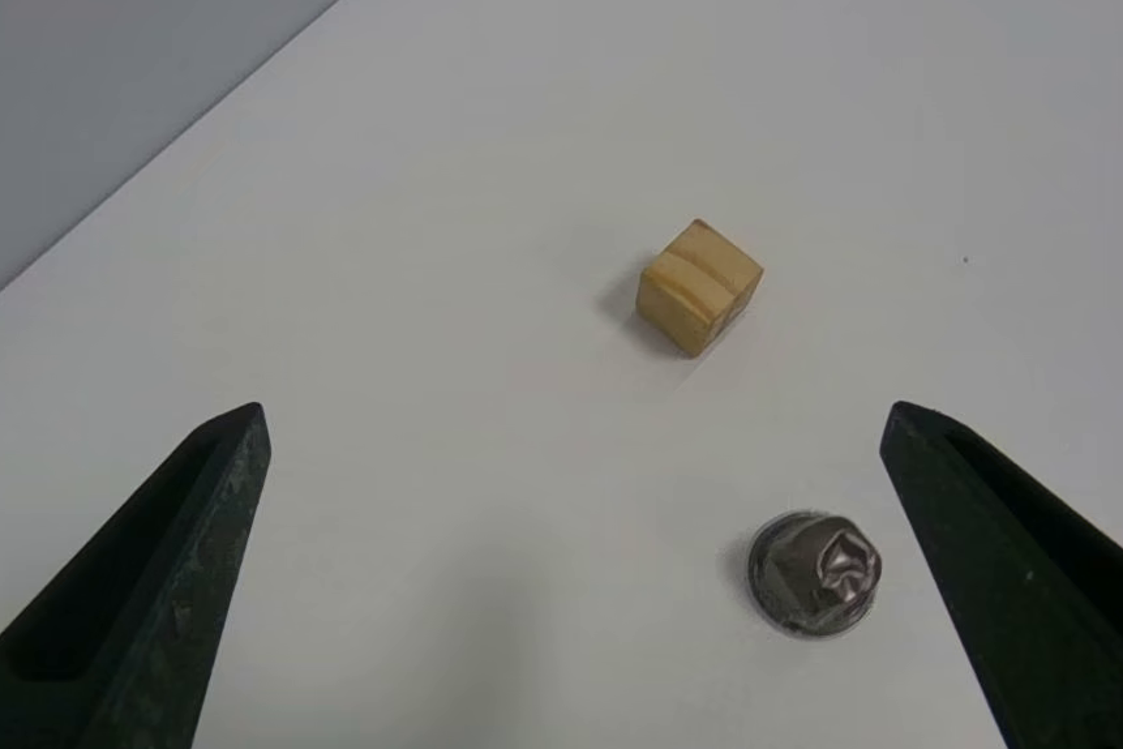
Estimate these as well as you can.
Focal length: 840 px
How wide does the small light-wood cube at (699, 278) measure in inches? Number only.
Answer: 1.1
What's the camera depth reading for the small light-wood cube at (699, 278) in inches? Number only.
Answer: 9.3
